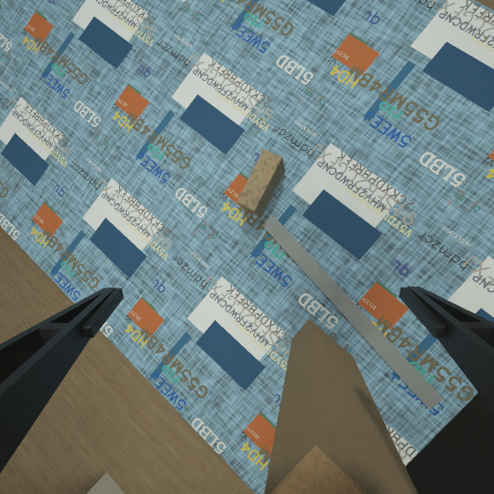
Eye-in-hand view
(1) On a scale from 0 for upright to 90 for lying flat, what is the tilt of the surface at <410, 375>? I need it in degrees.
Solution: Approximately 90°
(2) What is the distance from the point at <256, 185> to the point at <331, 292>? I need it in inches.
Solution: Approximately 5.2 inches
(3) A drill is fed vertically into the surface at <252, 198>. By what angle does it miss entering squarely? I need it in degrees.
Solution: Approximately 0°
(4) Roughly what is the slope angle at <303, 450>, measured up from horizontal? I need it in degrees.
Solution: Approximately 90°
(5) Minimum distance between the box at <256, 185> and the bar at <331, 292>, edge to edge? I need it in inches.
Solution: Approximately 0.3 inches
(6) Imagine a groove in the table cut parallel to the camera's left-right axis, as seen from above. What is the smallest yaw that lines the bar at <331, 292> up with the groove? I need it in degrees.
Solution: Approximately 48°
